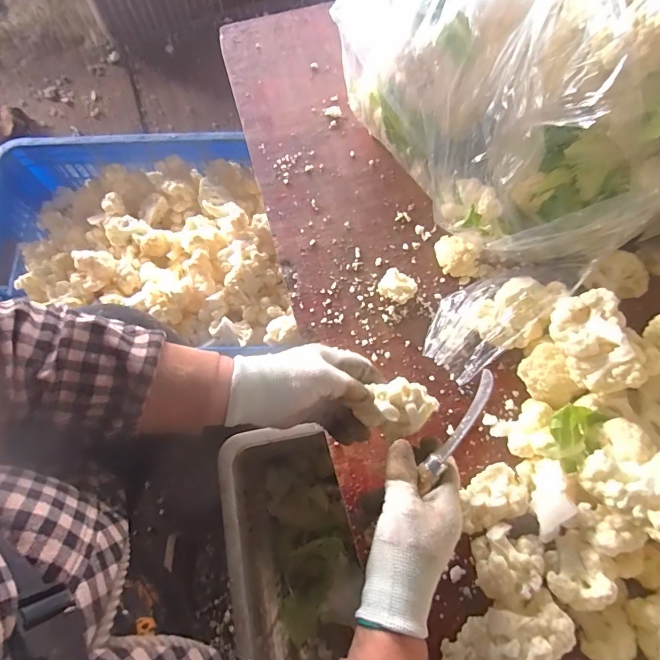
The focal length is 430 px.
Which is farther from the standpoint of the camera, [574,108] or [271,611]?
[271,611]

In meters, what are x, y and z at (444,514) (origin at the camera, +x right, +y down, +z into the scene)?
(0.089, 0.143, 0.333)

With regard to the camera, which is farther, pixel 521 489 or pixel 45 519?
pixel 521 489

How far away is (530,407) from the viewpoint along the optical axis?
424 mm

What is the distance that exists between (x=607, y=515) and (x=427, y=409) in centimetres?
16.3

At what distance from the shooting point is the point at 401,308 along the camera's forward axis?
49.3 cm

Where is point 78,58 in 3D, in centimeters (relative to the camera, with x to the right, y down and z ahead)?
(-68.3, -73.6, 116.3)

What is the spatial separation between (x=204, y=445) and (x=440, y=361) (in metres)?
0.528

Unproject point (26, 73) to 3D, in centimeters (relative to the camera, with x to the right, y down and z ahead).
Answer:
(-81.5, -68.9, 115.3)

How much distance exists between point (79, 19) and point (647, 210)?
1.408 m

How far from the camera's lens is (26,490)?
0.871 feet

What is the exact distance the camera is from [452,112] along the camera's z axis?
0.413 meters

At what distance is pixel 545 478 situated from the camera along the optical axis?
403mm

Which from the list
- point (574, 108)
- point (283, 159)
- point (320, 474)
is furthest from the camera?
point (320, 474)

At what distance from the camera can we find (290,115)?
580 millimetres

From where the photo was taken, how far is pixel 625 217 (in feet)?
1.254

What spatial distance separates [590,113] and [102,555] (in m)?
0.461

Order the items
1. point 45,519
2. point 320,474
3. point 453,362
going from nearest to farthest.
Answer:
point 45,519, point 453,362, point 320,474

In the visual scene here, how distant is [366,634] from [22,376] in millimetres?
300

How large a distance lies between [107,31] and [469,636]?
1503 mm

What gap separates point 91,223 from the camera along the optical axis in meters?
0.658

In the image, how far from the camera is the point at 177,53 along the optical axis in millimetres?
1173

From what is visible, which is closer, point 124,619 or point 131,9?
point 124,619
